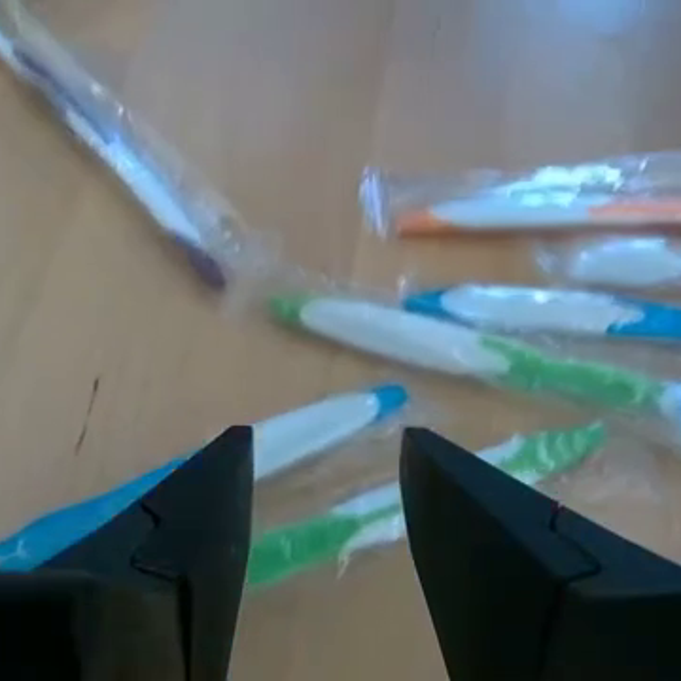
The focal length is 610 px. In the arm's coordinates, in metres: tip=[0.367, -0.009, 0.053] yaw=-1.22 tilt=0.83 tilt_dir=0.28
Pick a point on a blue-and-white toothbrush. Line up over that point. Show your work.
Blue-and-white toothbrush: pixel (301, 434)
Spot straight below the gripper: (296, 514)
Gap right in the picture: about 0.002 m
Gap up in the picture: about 0.021 m
Picture right, in the arm's axes = (cos(yaw), sin(yaw)) = (cos(-1.22), sin(-1.22)) = (0.344, -0.939)
Picture up, in the arm's axes = (-sin(yaw), cos(yaw)) = (0.939, 0.344)
Move = gap right * picture right + gap up * picture up = 0.002 * (0.344, -0.939) + 0.021 * (0.939, 0.344) = (0.020, 0.005) m
Goal = tip + move = (0.367, -0.009) + (0.020, 0.005) = (0.387, -0.004) m
Distance to move = sqrt(0.020^2 + 0.005^2) = 0.021 m
Already lined up (within 0.02 m)? 0.021 >= 0.02, so no
